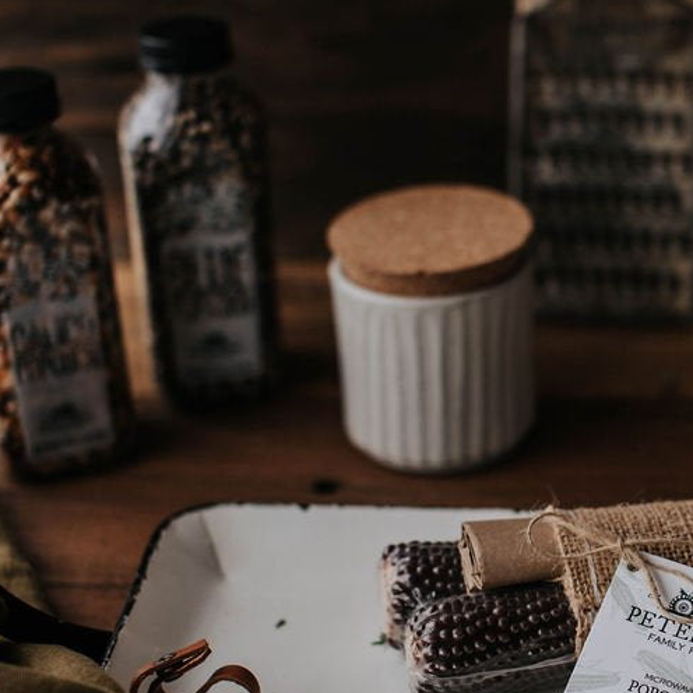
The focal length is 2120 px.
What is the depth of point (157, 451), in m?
0.982
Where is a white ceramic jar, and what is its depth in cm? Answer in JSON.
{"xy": [433, 327], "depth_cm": 91.4}
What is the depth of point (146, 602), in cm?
85.4
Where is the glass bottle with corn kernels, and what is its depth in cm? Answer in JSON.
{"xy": [37, 280], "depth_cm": 90.0}
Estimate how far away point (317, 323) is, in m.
1.089
